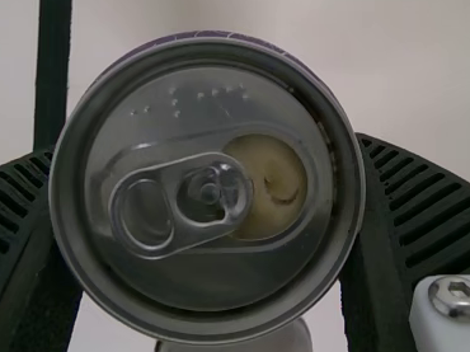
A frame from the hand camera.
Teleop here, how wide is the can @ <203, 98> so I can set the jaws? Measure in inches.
Roughly 2.1 in
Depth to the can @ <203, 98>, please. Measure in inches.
Roughly 3.5 in
